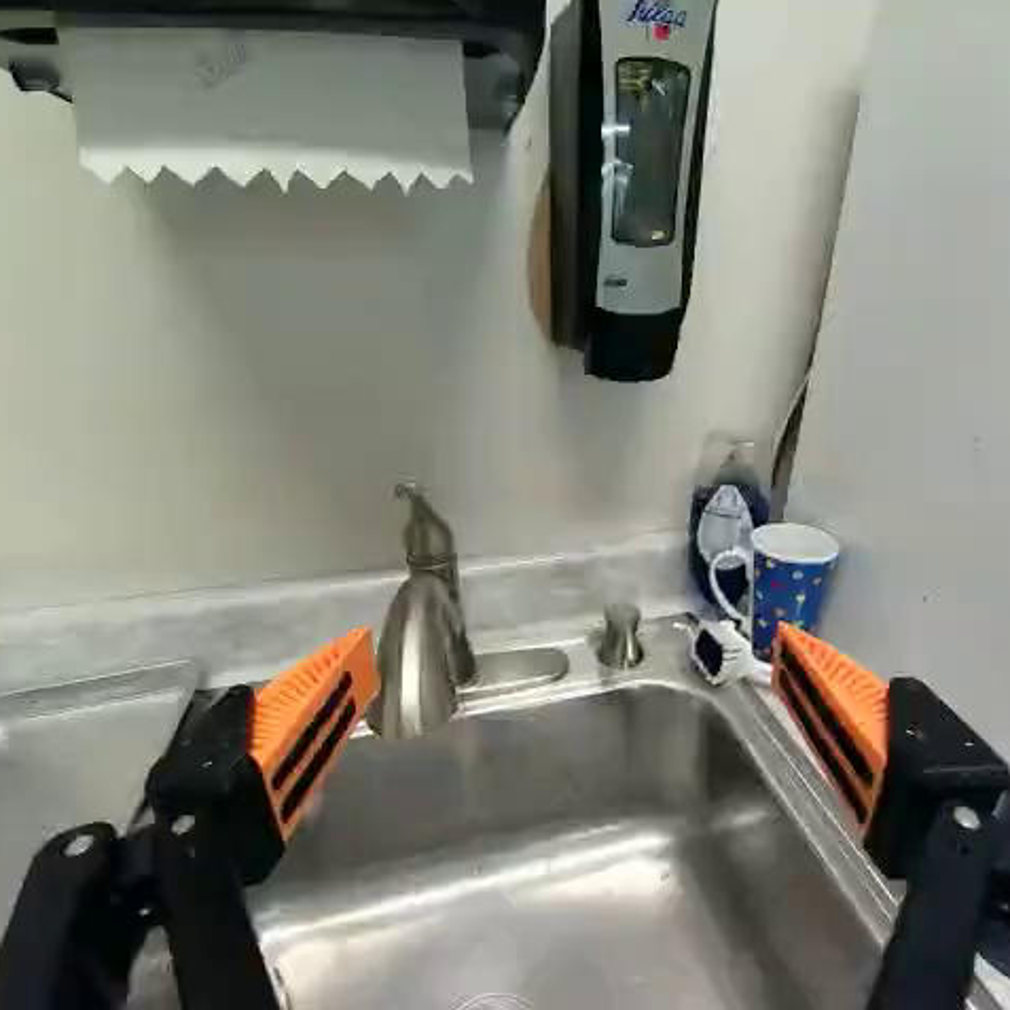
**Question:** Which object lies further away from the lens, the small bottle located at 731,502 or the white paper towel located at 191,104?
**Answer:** The small bottle, by depth.

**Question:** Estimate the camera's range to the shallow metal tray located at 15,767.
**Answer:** The depth is 44.8 centimeters.

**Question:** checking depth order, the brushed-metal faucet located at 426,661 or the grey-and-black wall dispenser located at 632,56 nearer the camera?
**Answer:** Going with the brushed-metal faucet.

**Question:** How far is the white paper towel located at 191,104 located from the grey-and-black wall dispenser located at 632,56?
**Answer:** Best guess: 29.0 centimeters.

